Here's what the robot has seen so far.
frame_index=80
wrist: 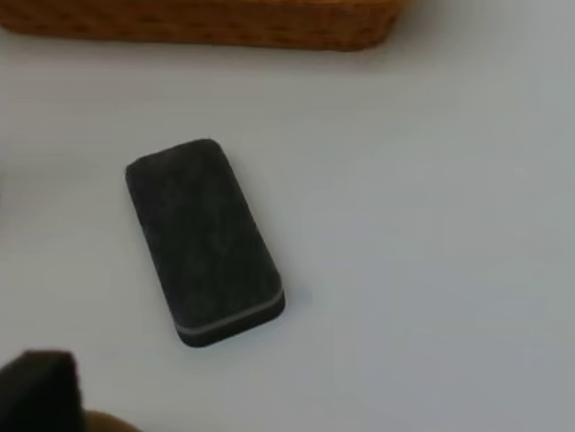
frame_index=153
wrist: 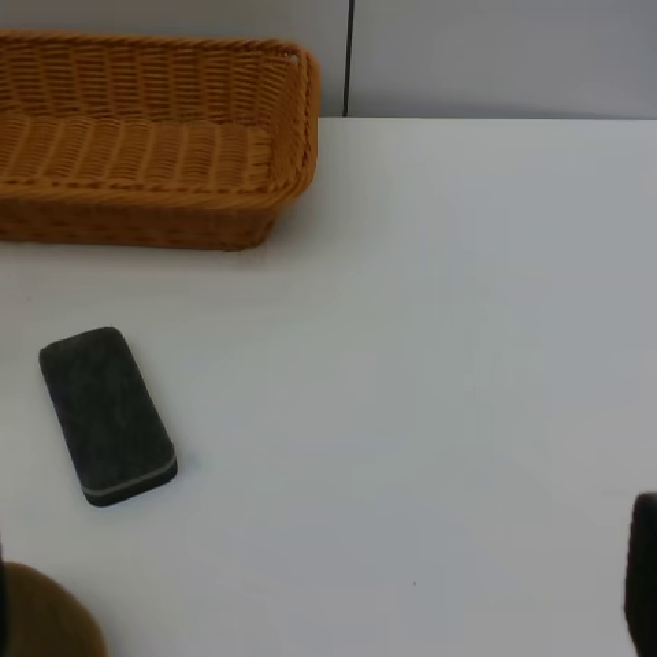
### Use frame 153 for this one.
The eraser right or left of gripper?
left

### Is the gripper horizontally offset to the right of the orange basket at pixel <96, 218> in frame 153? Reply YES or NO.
YES

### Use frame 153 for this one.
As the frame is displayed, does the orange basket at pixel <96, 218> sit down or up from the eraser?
up

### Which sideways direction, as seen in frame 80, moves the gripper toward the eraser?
left

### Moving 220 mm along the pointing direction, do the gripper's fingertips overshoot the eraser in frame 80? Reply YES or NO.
NO

